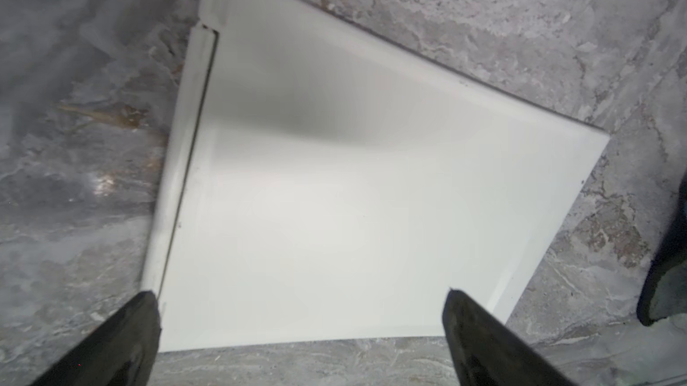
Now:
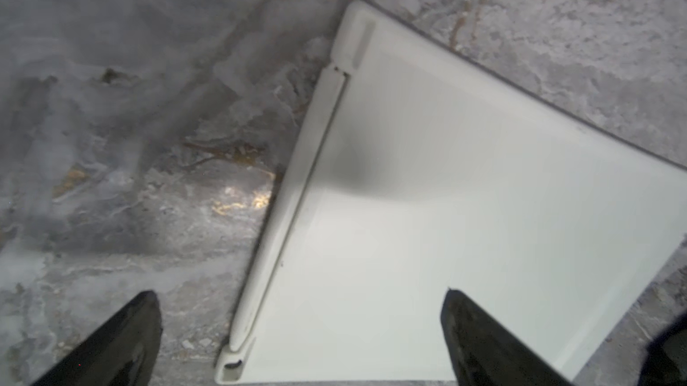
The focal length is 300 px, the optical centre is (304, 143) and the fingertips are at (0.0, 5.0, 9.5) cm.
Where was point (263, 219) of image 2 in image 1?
[156, 182]
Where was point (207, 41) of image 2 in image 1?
[68, 2]
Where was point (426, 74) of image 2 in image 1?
[301, 32]
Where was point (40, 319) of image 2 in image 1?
out of view
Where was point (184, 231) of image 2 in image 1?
[75, 198]
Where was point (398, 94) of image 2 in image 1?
[275, 53]
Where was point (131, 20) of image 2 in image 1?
out of view
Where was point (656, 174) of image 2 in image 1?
[546, 126]
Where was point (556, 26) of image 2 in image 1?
out of view
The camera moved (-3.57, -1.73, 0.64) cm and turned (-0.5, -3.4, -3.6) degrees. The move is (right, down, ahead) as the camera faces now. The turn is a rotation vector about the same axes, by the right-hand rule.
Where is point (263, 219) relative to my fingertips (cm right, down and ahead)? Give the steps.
Same point in image 1: (156, 182)
Lens distortion: small
With the camera's turn undone = (156, 182) rotated by (0.5, 3.4, 3.6) degrees = (176, 170)
Disparity in x = 176 - 263 = -87 px
Pixels from centre = 176 - 304 = -128 px
Depth = (focal length * move right - pixels from centre * move ahead) / disparity = (300 * (-3.57) - (-128) * 0.64) / (-87) = (-1071 - (-81.92)) / (-87) = -989.08 / (-87) = 11.4 cm
Right of the camera: about -1.6 cm
Down from the camera: about 2.7 cm
From the fingertips = (right, down, depth) - fingertips = (-1.6, 2.7, 11.4) - (0.0, 5.0, 9.5) = (-1.6, -2.3, 1.9) cm
Is that point where the fingertips would close? no
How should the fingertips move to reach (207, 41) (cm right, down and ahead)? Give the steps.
Same point in image 1: (68, 2)
Lens distortion: small
With the camera's turn undone = (68, 2) rotated by (0.5, 3.4, 3.6) degrees = (104, -9)
Disparity in x = 104 - 207 = -103 px
Pixels from centre = 104 - 304 = -200 px
Depth = (focal length * move right - pixels from centre * move ahead) / disparity = (300 * (-3.57) - (-200) * 0.64) / (-103) = (-1071 - (-128)) / (-103) = -943 / (-103) = 9.2 cm
Right of the camera: about -3.0 cm
Down from the camera: about -2.9 cm
From the fingertips = (right, down, depth) - fingertips = (-3.0, -2.9, 9.2) - (0.0, 5.0, 9.5) = (-3.0, -7.9, -0.3) cm
Is that point where the fingertips would close? no
